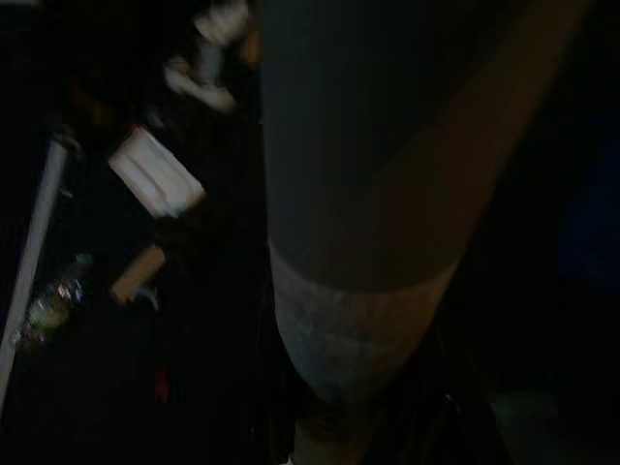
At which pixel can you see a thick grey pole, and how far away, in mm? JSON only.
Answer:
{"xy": [358, 194], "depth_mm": 41}

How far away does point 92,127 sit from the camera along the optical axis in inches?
28.24

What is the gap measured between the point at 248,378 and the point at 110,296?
708mm

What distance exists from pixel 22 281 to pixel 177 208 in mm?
332

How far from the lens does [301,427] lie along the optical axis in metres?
0.076

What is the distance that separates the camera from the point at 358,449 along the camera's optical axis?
0.072 meters

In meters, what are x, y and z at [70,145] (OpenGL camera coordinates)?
(-0.452, 0.161, -0.731)

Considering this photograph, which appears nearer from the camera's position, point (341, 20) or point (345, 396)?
point (341, 20)

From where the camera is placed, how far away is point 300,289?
5.6cm

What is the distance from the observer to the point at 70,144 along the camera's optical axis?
0.730 m

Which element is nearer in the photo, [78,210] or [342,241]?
[342,241]

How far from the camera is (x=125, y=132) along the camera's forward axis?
72.9 cm

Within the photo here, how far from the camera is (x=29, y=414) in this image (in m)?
0.673

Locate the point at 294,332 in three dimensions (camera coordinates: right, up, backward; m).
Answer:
(-0.003, -0.016, -0.063)

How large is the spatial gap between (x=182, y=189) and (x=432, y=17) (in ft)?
2.301

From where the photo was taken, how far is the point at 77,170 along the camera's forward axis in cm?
73.8

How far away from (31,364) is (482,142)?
862 millimetres
